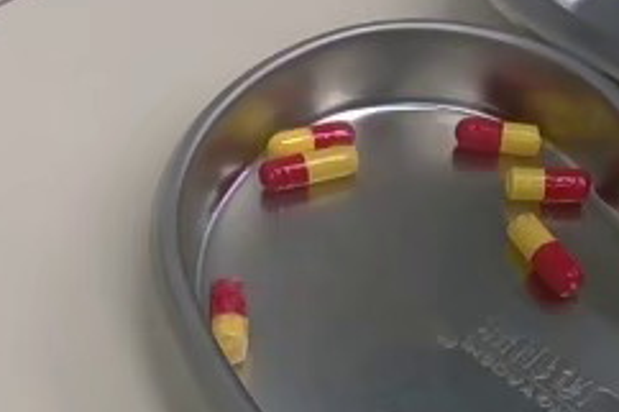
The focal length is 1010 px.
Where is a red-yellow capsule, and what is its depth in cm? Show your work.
Pixel: (290, 172)
Edge pixels: (259, 179), (357, 159)
Size in the image = sqrt((357 - 259)^2 + (179 - 159)^2) = 100 px
Physical size: about 2.4 cm
Depth = focal length * physical size / size in the image = 1010 * 2.4 / 100 = 24.2 cm
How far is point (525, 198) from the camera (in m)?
0.221
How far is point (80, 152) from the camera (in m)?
0.241
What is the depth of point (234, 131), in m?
0.229
